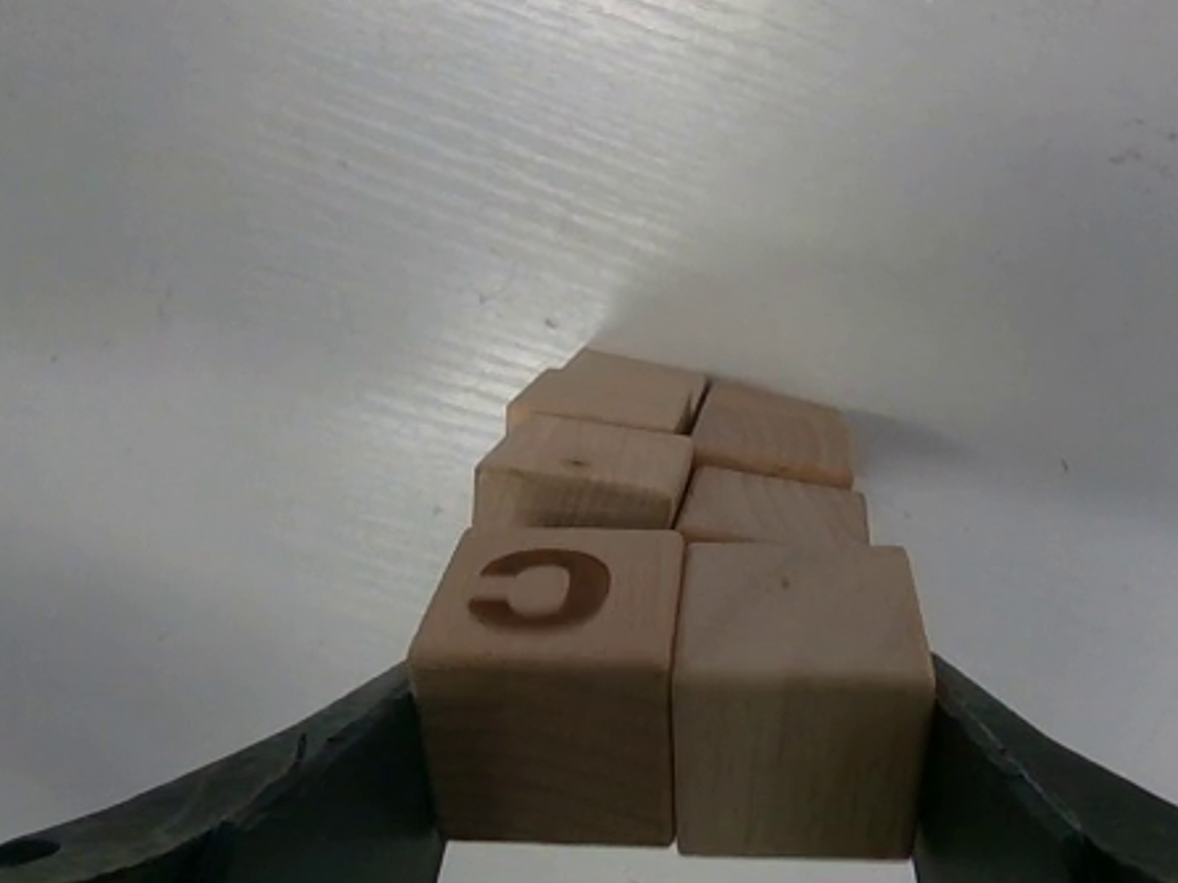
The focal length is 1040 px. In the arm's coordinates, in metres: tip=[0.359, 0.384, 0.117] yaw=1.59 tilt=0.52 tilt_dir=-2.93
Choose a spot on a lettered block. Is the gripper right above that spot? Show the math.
Lettered block: pixel (541, 655)
Spot straight below the gripper: (680, 673)
Gap right in the picture ≈ -0.012 m
Gap up in the picture ≈ 0.017 m
Picture right, in the arm's axes = (cos(yaw), sin(yaw)) = (cos(1.59), sin(1.59)) = (-0.019, 1.000)
Picture up, in the arm's axes = (-sin(yaw), cos(yaw)) = (-1.000, -0.019)
Move = gap right × picture right + gap up × picture up = -0.012 × (-0.019, 1.000) + 0.017 × (-1.000, -0.019) = (-0.017, -0.012) m
Target = tip + move = (0.359, 0.384) + (-0.017, -0.012) = (0.342, 0.372) m
Length of the move = √((-0.017)² + (-0.012)²) = 0.021 m
Lined up (within 0.02 m)? 0.021 ≥ 0.02, so no
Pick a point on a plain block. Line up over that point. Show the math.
Plain block: pixel (565, 473)
Spot straight below the gripper: (680, 673)
Gap right in the picture ≈ -0.019 m
Gap up in the picture ≈ 0.025 m
Picture right, in the arm's axes = (cos(yaw), sin(yaw)) = (cos(1.59), sin(1.59)) = (-0.019, 1.000)
Picture up, in the arm's axes = (-sin(yaw), cos(yaw)) = (-1.000, -0.019)
Move = gap right × picture right + gap up × picture up = -0.019 × (-0.019, 1.000) + 0.025 × (-1.000, -0.019) = (-0.025, -0.019) m
Target = tip + move = (0.359, 0.384) + (-0.025, -0.019) = (0.334, 0.365) m
Length of the move = √((-0.025)² + (-0.019)²) = 0.031 m
Lined up already (within 0.02 m)? 0.031 ≥ 0.02, so no
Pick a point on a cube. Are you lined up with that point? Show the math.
Cube: pixel (752, 430)
Spot straight below the gripper: (680, 673)
Gap right in the picture ≈ 0.005 m
Gap up in the picture ≈ 0.022 m
Picture right, in the arm's axes = (cos(yaw), sin(yaw)) = (cos(1.59), sin(1.59)) = (-0.019, 1.000)
Picture up, in the arm's axes = (-sin(yaw), cos(yaw)) = (-1.000, -0.019)
Move = gap right × picture right + gap up × picture up = 0.005 × (-0.019, 1.000) + 0.022 × (-1.000, -0.019) = (-0.022, 0.005) m
Target = tip + move = (0.359, 0.384) + (-0.022, 0.005) = (0.337, 0.389) m
Length of the move = √((-0.022)² + 0.005²) = 0.023 m
Lined up (within 0.02 m)? 0.023 ≥ 0.02, so no
